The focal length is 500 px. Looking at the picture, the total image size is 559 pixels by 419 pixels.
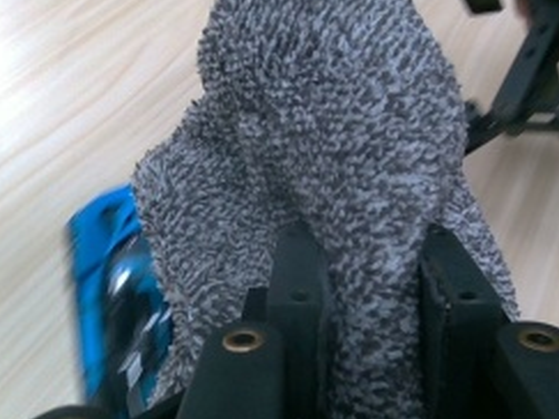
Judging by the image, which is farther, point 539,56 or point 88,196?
point 88,196

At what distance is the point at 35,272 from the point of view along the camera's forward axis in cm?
22.7

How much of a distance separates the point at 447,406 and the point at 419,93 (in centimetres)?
4.8

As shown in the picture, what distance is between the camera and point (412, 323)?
72 millimetres

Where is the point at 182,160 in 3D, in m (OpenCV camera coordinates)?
(-0.019, -0.010, 0.101)

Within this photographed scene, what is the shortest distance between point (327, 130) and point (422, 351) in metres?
0.036

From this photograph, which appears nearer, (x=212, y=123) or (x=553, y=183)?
(x=212, y=123)

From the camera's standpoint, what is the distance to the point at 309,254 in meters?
0.076

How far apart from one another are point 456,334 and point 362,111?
1.43 inches

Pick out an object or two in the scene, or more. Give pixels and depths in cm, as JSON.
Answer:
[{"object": "blue toy car", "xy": [106, 300], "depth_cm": 19.4}, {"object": "cloth", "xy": [334, 127], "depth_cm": 7.8}]

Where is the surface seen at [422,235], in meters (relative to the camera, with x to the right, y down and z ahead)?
(0.022, 0.004, 0.076)

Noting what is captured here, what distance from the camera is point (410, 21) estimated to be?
0.082m

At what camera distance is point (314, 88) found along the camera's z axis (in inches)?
3.14

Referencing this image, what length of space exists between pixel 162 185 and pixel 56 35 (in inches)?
9.90

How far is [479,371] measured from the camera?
6.6 centimetres

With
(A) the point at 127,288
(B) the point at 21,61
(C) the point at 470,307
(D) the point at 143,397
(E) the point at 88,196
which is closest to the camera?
(C) the point at 470,307

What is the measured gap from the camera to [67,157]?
0.858 feet

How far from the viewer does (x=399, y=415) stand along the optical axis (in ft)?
0.232
